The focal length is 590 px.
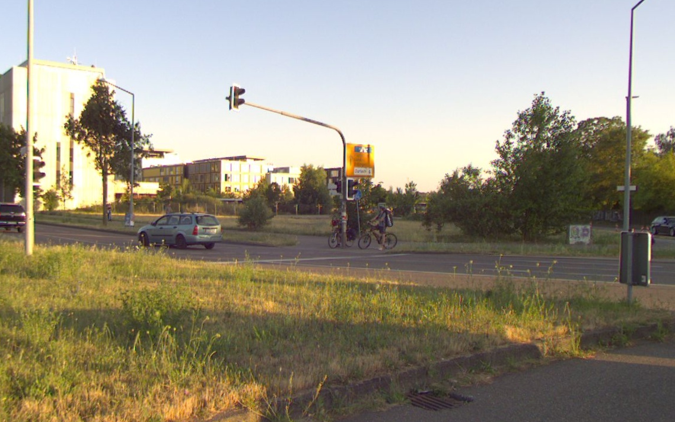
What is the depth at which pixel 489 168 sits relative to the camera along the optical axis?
3382cm

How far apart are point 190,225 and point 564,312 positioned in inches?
684

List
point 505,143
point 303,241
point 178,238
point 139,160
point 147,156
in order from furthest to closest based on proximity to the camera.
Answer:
point 139,160
point 147,156
point 505,143
point 303,241
point 178,238

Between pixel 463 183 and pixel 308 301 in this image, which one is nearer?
pixel 308 301

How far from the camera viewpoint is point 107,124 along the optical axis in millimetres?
42225

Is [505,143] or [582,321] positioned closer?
[582,321]

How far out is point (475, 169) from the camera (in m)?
33.0

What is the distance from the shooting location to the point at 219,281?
10.2 meters

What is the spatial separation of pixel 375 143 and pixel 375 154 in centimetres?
53

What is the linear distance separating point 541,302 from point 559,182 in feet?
82.1

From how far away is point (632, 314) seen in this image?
838cm

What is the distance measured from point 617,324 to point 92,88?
138ft

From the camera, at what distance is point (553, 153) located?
33048 mm

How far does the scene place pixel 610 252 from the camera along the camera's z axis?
948 inches

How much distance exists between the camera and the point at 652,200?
2879 inches

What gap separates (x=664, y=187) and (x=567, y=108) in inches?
1918

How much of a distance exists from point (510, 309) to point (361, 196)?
82.5 feet

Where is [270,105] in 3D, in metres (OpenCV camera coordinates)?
(-2.73, -4.09, 23.61)

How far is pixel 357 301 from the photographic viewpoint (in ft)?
26.6

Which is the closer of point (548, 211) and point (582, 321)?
point (582, 321)

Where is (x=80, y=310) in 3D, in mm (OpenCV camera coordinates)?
(-3201, 1193, 6981)

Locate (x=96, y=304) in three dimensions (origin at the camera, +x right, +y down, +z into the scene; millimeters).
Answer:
(-3173, 1194, 7403)

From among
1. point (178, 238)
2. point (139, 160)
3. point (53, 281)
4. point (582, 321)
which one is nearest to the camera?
point (582, 321)
